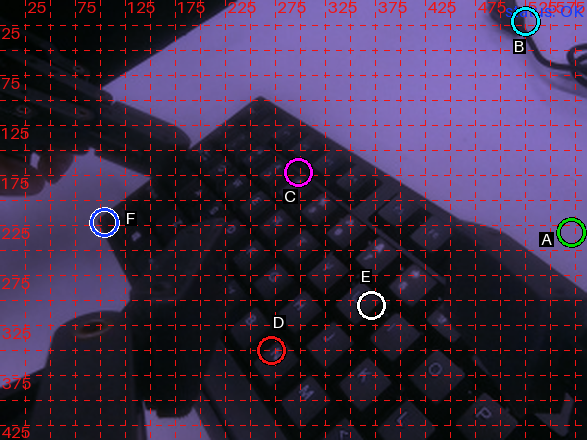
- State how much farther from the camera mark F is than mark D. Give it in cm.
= 8.4
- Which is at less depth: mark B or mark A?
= mark A
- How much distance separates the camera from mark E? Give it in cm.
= 15.4
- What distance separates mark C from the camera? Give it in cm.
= 21.3
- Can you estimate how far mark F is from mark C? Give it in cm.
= 11.9
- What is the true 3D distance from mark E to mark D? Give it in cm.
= 4.2
